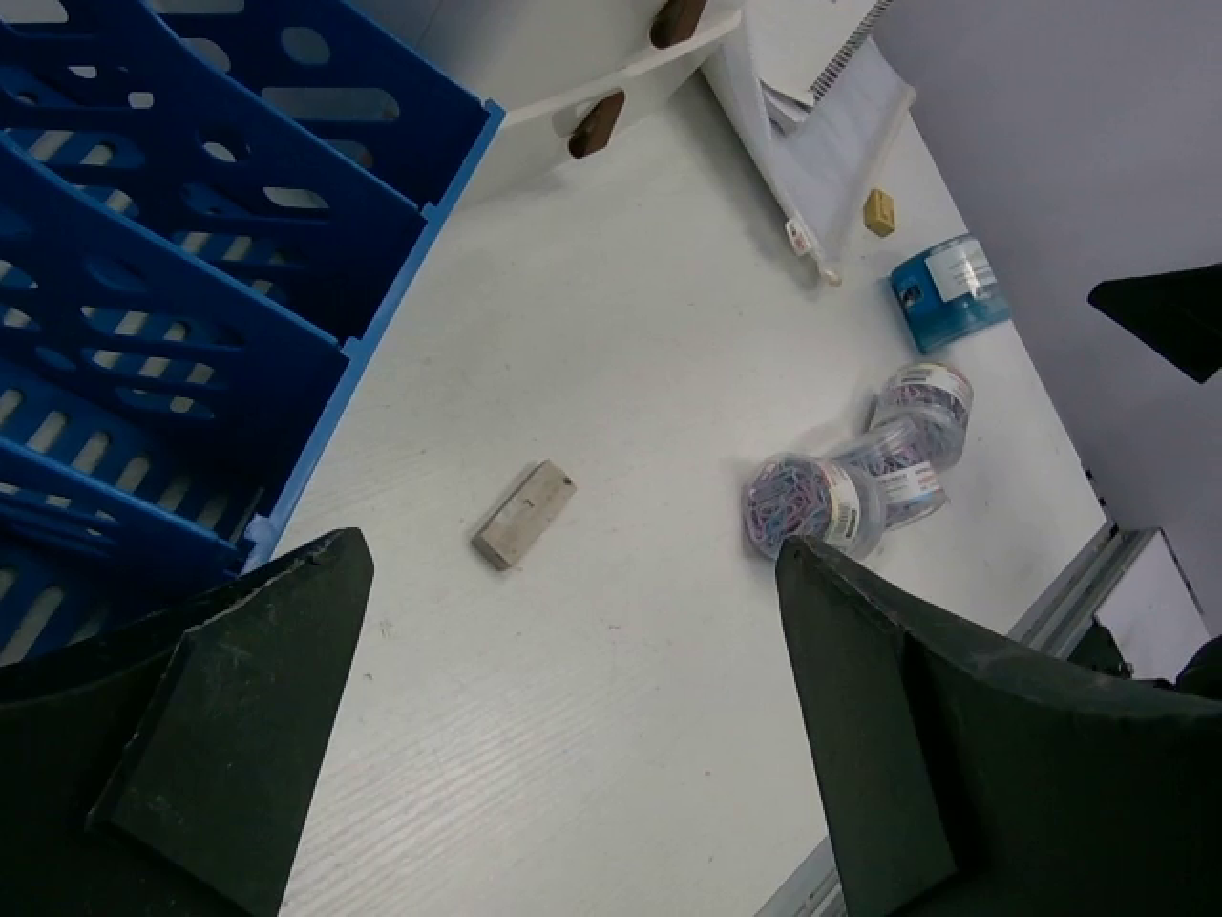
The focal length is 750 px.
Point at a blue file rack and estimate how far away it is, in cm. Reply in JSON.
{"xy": [172, 289], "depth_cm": 18.3}
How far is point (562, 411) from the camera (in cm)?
37.9
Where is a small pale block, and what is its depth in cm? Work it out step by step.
Pixel: (524, 516)
Opposite edges: (486, 561), (560, 468)
Size in the image = √((560 − 486)² + (561 − 468)²) = 119 px
True size ≈ 5.6 cm
Depth = focal length × true size ÷ size in the image = 750 × 5.6 ÷ 119 = 35.3 cm
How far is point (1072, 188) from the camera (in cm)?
68.2
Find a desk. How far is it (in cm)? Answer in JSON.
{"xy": [631, 803], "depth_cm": 33.9}
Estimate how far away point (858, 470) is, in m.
0.418
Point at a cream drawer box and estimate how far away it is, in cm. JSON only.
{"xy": [573, 79], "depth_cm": 32.4}
